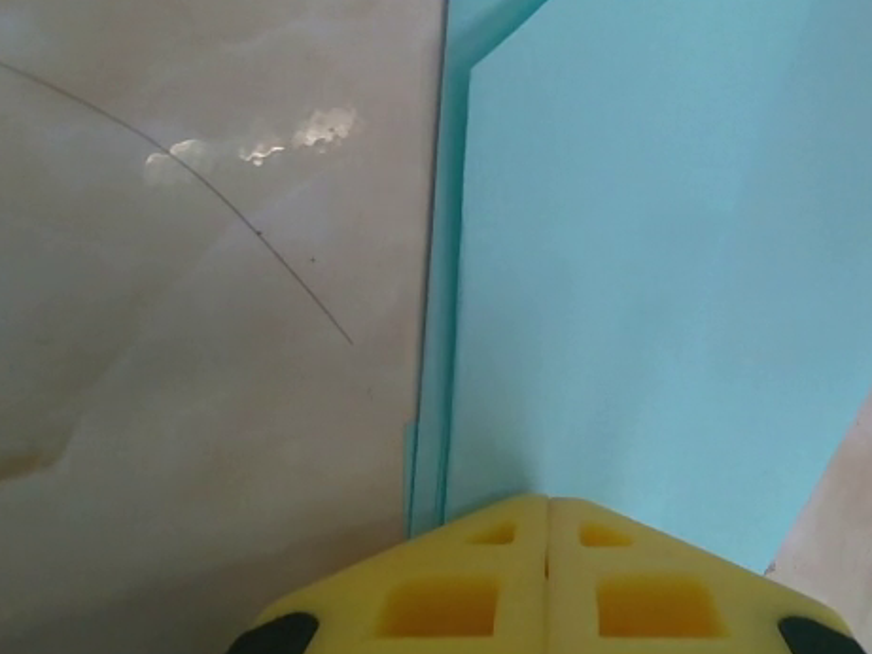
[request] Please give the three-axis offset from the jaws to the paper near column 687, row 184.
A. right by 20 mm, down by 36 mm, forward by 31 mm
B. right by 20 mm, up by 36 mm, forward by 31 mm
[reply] B
